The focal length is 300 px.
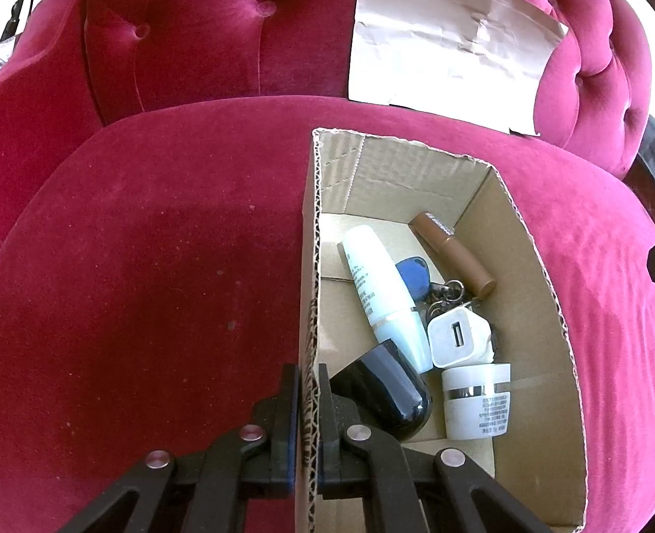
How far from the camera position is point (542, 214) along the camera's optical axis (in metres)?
0.256

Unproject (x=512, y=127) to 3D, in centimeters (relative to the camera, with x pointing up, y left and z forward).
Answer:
(21.8, -28.5, 36.4)

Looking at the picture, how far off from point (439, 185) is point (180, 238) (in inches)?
7.12

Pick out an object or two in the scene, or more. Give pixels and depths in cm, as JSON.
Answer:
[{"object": "cardboard box", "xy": [410, 172], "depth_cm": 18.1}, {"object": "white jar", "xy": [479, 408], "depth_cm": 11.8}, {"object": "white tube", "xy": [381, 295], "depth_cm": 15.5}, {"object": "brown cylinder", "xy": [454, 255], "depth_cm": 17.9}, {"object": "white USB charger", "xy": [459, 339], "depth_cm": 13.7}]

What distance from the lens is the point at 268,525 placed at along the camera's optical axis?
0.099 meters

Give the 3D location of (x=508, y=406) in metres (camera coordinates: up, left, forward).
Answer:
(-0.065, -0.090, 0.116)

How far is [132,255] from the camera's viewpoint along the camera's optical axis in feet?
0.603

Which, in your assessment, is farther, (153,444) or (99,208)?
(99,208)

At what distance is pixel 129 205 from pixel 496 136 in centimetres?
44.3

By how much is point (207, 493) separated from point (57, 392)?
15.8 cm

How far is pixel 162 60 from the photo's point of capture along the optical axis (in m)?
0.310

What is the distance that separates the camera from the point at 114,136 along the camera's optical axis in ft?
0.983

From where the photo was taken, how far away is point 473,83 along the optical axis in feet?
1.132

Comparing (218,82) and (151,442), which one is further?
(218,82)

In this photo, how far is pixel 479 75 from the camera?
33.8 centimetres

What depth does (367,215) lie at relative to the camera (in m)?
0.212

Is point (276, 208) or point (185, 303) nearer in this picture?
point (185, 303)

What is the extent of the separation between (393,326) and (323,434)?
0.082m
